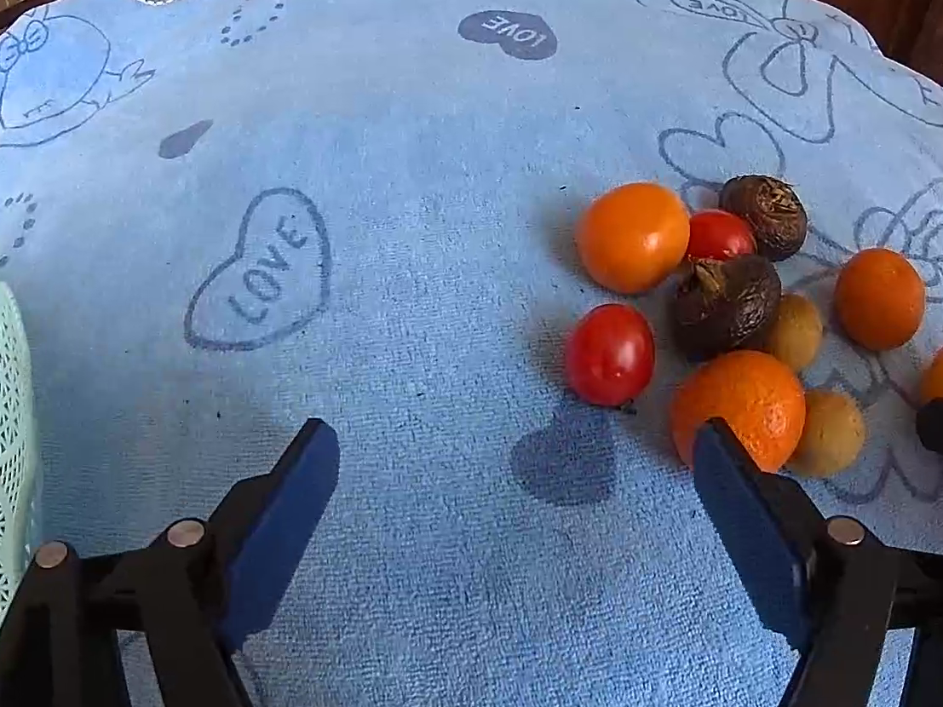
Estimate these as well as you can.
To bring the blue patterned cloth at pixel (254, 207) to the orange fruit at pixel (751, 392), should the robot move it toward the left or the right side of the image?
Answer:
right
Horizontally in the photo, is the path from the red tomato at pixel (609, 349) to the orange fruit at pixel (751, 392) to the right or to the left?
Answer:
right
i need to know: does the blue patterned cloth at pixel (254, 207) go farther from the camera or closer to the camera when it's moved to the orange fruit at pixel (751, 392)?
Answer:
closer
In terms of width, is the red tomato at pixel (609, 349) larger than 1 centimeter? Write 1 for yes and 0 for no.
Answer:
1
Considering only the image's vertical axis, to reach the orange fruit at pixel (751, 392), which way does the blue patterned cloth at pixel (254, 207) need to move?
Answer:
down
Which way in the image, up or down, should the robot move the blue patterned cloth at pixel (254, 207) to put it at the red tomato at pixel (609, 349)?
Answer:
down
